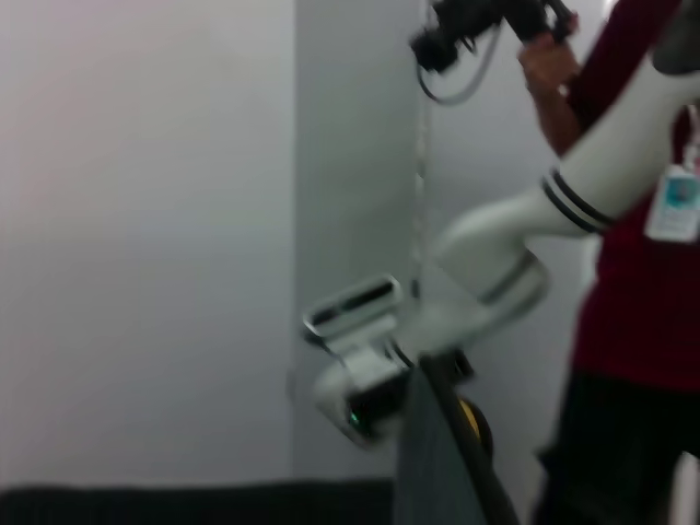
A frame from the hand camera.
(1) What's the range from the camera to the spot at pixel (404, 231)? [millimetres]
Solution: Around 1358 mm.
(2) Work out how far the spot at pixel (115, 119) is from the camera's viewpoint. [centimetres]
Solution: Around 82 cm.
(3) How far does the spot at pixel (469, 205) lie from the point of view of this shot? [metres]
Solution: Around 1.37 m.
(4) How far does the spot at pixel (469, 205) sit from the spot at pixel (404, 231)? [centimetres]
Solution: Around 15 cm.
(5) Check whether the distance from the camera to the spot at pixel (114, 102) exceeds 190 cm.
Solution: No.
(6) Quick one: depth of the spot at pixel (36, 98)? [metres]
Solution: Around 0.80 m.
